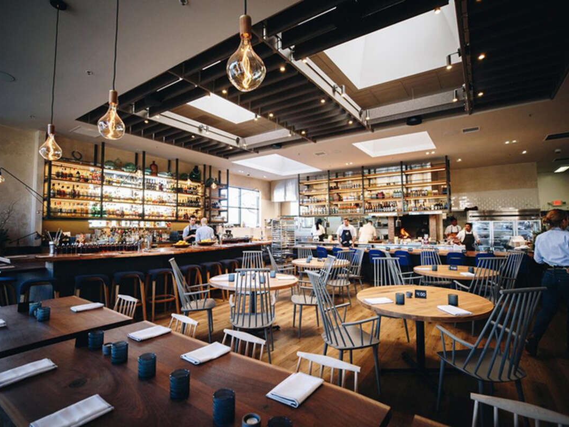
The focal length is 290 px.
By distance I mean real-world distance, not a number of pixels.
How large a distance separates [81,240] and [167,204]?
13.2 ft

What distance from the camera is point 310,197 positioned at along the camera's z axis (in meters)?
11.9

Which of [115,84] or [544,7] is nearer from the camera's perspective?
[544,7]

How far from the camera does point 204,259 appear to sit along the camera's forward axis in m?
6.39

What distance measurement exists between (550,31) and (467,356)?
3.74 meters

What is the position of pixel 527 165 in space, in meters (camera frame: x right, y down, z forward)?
(7.98, -1.59, 9.92)

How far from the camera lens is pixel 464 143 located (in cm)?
742

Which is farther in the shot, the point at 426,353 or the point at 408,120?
the point at 408,120

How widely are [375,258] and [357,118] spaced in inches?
117

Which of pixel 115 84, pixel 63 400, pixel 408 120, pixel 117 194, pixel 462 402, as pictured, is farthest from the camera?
pixel 117 194

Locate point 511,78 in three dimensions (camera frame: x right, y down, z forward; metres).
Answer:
(3.36, -2.00, 4.45)

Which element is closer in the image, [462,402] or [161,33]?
[462,402]

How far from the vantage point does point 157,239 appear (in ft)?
28.1

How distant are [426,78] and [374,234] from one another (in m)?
5.23

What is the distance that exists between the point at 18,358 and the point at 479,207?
12.3 metres

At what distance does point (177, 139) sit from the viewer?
7.22m

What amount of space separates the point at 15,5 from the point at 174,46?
151 cm

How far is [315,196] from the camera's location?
11.8 m

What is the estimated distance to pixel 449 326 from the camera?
15.4 ft

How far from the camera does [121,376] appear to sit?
145cm

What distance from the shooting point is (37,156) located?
21.0ft

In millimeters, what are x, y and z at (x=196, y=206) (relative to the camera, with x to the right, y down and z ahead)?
(-3001, -245, 9797)

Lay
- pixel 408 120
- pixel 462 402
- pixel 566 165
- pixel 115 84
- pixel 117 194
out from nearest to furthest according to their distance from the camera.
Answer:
pixel 462 402 → pixel 115 84 → pixel 408 120 → pixel 117 194 → pixel 566 165
